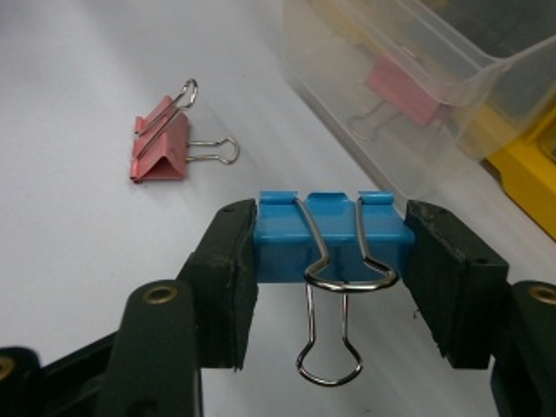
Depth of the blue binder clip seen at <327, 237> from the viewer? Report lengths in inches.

3.5 in

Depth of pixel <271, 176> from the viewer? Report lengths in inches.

8.1 in

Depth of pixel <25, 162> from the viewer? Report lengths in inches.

8.0 in

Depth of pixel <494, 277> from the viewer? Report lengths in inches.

2.7 in

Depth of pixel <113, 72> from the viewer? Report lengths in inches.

9.5 in

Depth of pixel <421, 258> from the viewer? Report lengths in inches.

3.4 in

